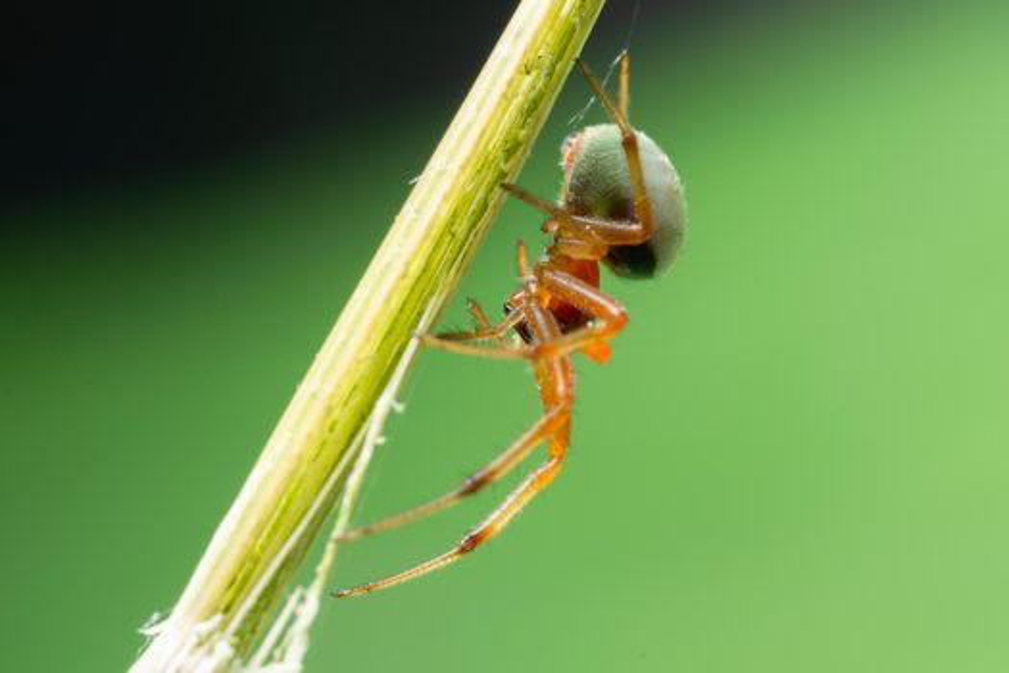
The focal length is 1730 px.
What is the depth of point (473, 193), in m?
0.026
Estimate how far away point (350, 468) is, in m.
0.025
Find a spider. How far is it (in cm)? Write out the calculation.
Location: (562, 302)
Opposite edges: (400, 583), (627, 56)
Size in pixels = √((627 − 400)² + (583 − 56)²) = 574 px
Real size ≈ 1.2 cm
Distance = focal length × real size / size in pixels = 1730 × 1.2 / 574 = 3.6 cm
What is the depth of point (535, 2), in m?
0.027
